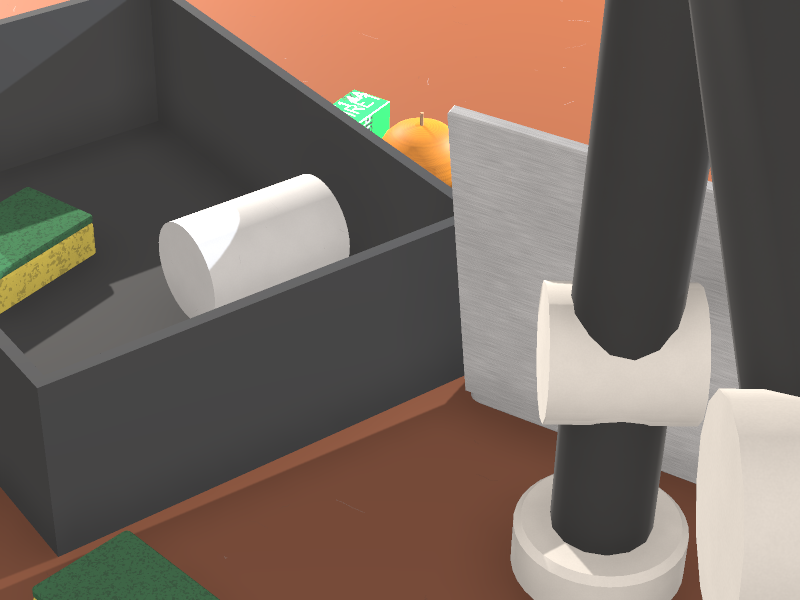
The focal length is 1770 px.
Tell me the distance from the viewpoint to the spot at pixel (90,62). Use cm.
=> 132.3
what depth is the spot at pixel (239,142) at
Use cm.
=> 128.8
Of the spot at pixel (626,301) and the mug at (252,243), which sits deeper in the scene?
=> mug at (252,243)
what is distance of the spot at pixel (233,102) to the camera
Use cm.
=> 127.4
